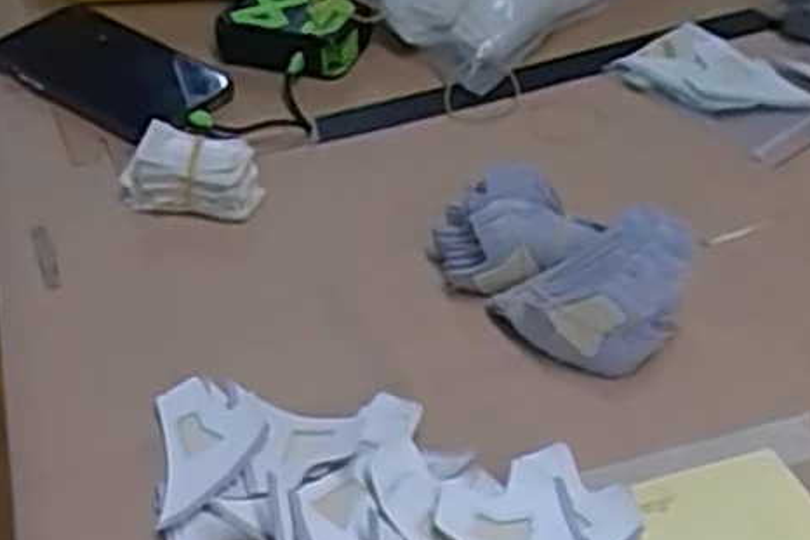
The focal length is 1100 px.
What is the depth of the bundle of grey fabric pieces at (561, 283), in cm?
52.7
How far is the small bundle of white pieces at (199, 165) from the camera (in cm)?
61.3
